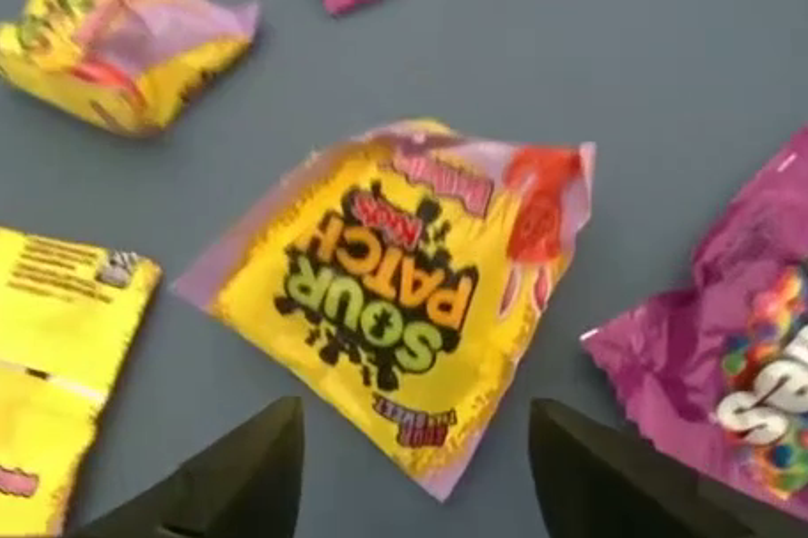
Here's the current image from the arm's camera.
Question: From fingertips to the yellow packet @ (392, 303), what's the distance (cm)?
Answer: 2.3 cm.

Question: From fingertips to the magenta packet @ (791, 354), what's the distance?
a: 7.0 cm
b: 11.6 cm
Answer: a

